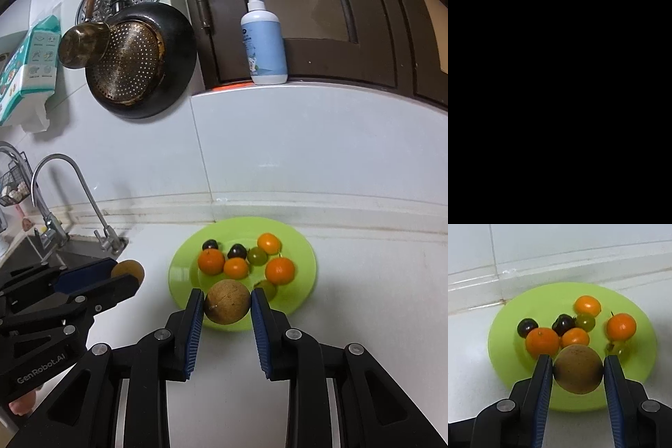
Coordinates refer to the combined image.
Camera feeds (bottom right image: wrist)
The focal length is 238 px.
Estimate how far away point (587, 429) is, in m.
0.223
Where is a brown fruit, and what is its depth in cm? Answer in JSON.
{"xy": [578, 373], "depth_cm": 11.5}
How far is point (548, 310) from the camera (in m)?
0.349
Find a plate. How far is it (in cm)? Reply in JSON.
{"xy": [643, 348], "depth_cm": 29.3}
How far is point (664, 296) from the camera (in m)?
0.408
